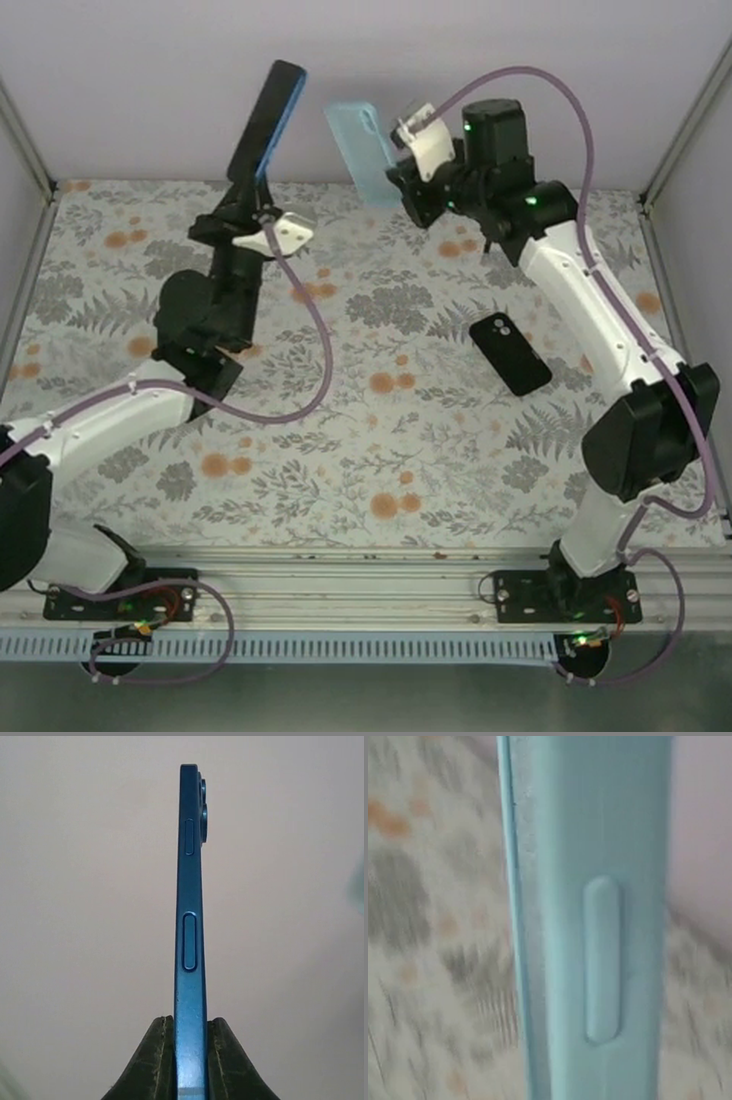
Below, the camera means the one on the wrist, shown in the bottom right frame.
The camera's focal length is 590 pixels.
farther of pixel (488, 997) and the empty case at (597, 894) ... pixel (488, 997)
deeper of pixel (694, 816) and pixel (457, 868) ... pixel (457, 868)
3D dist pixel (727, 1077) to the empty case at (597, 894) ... 43.2 cm
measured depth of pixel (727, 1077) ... 44.4 cm
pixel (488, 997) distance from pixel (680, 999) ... 16.1 cm
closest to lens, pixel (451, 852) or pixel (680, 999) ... pixel (680, 999)
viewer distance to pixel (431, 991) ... 49.1 cm
